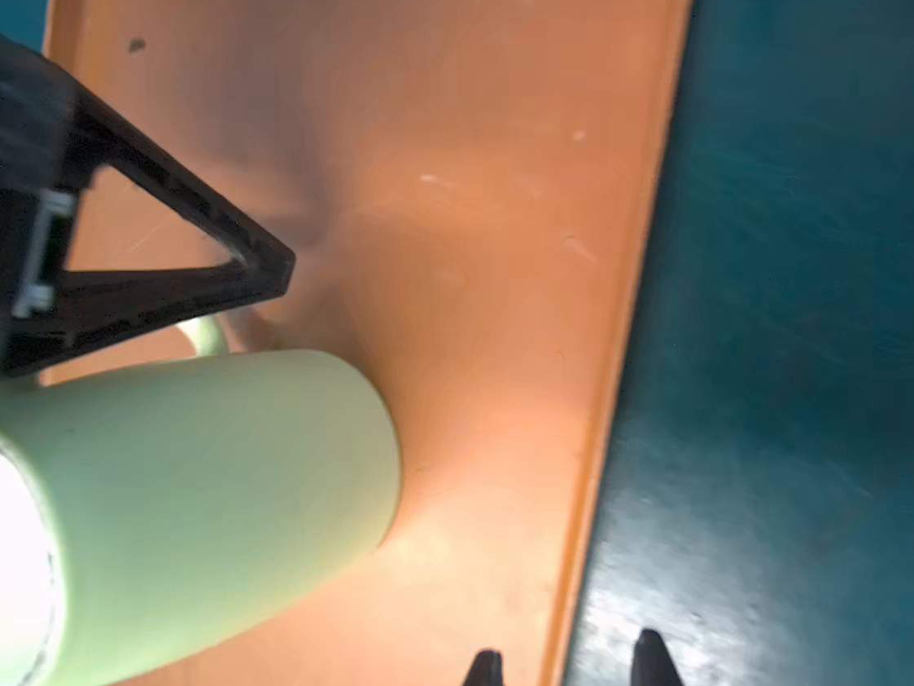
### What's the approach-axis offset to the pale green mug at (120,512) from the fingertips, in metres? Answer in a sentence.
The along-axis distance from the fingertips to the pale green mug at (120,512) works out to 0.033 metres.

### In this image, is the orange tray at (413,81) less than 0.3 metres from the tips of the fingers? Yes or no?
yes

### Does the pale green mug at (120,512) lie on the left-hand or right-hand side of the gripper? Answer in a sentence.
For alignment with the pale green mug at (120,512), the direction of travel is left.

